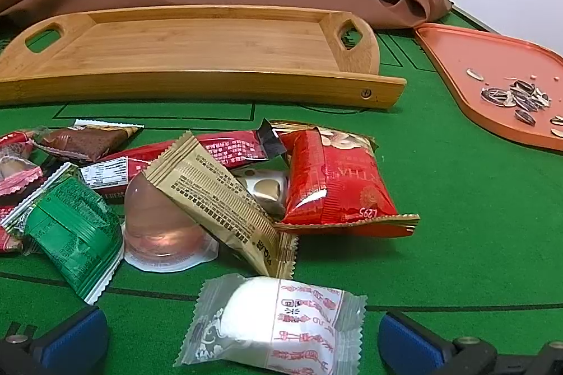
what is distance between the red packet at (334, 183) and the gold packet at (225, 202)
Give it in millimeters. My estimate is 48 mm.
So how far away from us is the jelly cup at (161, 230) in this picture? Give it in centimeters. Its depth is about 17.8 cm.
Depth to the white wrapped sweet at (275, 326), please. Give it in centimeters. Somewhere near 13.7 cm.
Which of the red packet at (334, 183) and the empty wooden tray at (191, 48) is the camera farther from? The empty wooden tray is more distant.
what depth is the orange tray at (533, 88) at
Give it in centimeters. Roughly 34.3 cm from the viewpoint.
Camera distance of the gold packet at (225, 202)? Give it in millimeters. Roughly 177 mm.
